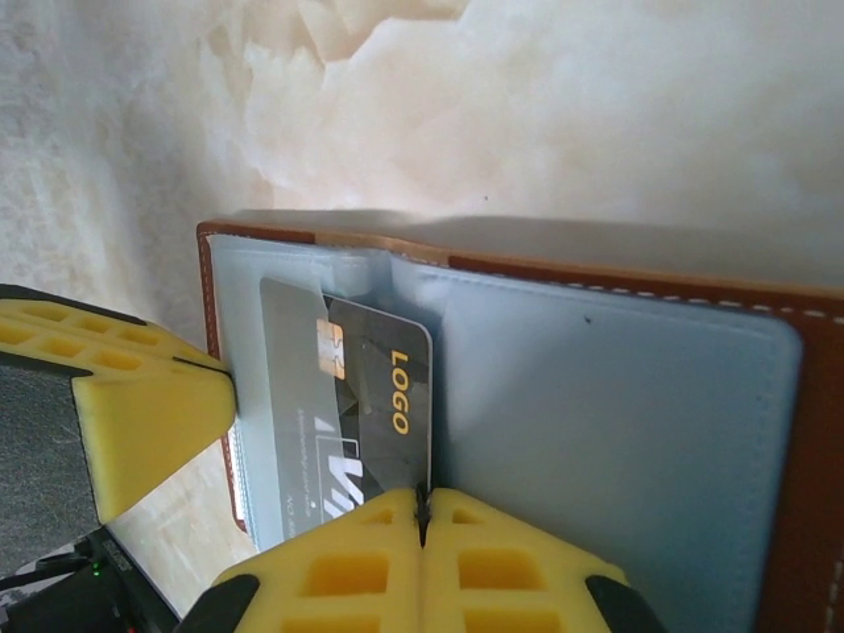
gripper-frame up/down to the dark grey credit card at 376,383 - 1.9 cm up.
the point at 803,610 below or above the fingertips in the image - Below.
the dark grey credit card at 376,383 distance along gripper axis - 1.5 cm.
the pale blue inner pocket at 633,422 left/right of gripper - Right.
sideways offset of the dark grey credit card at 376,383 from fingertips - 0.9 cm left.
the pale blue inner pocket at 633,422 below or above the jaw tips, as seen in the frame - Above.
